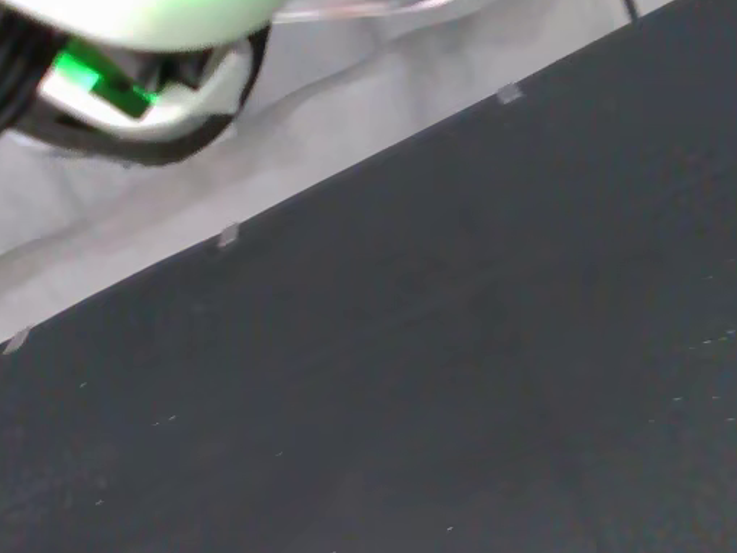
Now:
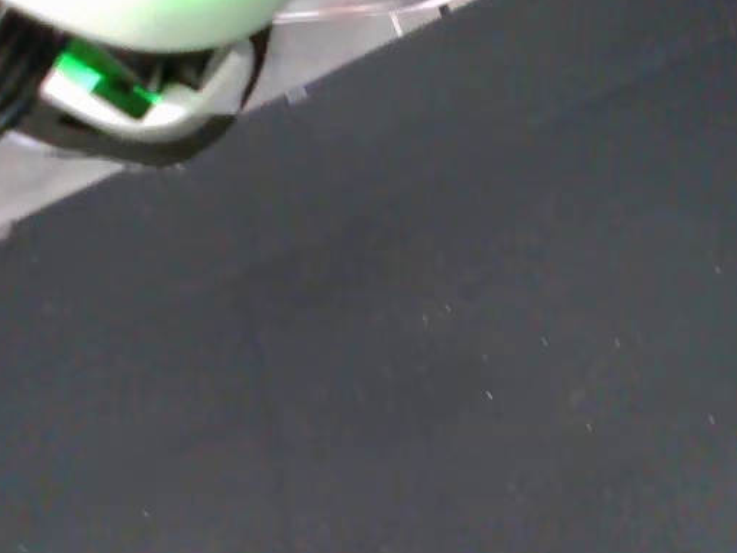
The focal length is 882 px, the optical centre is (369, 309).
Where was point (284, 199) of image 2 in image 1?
[518, 205]
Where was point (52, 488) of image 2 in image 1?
[343, 489]
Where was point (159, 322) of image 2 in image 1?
[412, 329]
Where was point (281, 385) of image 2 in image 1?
[559, 400]
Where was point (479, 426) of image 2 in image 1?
out of view
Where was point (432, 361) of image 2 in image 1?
[725, 383]
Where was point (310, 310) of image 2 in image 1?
[573, 323]
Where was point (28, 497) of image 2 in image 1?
[321, 496]
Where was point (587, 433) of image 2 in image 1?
out of view
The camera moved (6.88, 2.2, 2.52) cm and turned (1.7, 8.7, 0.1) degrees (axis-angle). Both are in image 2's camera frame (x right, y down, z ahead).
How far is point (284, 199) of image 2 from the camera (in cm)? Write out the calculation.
Match in image 1: (518, 205)
Lens distortion: small
Corrected for the turn = (518, 205) rotated by (-1.7, -8.7, -0.1) degrees = (382, 233)
Parallax in x = 382 - 284 = 98 px
Pixels from centre = 382 - 369 = 13 px
Depth = (focal length · move right - pixels from centre · move ahead) / parallax = (882 · 6.88 - 13 · 2.52) / 98 = (6068.16 - 32.76) / 98 = 6035.4 / 98 = 61.6 cm
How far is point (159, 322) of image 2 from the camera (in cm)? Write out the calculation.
Match in image 1: (412, 329)
Lens distortion: small
Corrected for the turn = (412, 329) rotated by (-1.7, -8.7, -0.1) degrees = (278, 355)
Parallax in x = 278 - 159 = 119 px
Pixels from centre = 278 - 369 = -91 px
Depth = (focal length · move right - pixels from centre · move ahead) / parallax = (882 · 6.88 - (-91) · 2.52) / 119 = (6068.16 - (-229.32)) / 119 = 6297.48 / 119 = 52.9 cm
